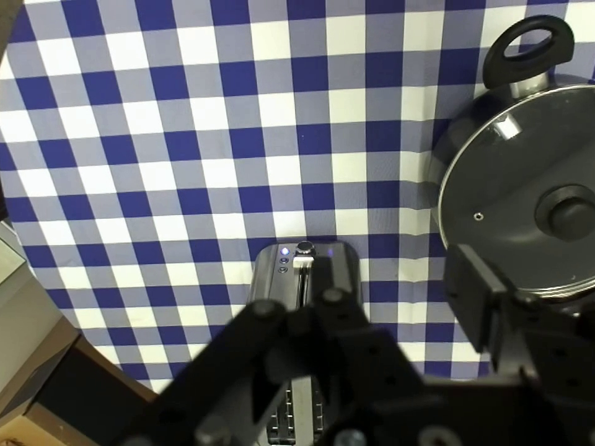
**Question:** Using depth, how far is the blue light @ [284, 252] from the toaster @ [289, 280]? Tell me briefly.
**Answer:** Around 0.058 m.

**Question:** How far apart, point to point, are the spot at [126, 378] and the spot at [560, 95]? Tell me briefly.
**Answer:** It's about 1.007 m.

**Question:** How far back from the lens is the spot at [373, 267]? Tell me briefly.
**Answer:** The spot at [373, 267] sits about 0.655 m away.

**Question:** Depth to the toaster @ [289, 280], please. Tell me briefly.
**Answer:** Roughly 0.560 m.

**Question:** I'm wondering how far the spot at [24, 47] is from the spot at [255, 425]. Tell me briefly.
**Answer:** Estimated: 0.606 m.

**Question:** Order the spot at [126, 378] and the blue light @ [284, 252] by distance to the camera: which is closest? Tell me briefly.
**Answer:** Should be the blue light @ [284, 252].

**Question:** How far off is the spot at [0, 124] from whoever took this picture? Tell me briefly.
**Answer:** It's roughly 0.607 m from the lens.

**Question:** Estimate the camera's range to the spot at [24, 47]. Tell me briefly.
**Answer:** Maybe 0.555 m.

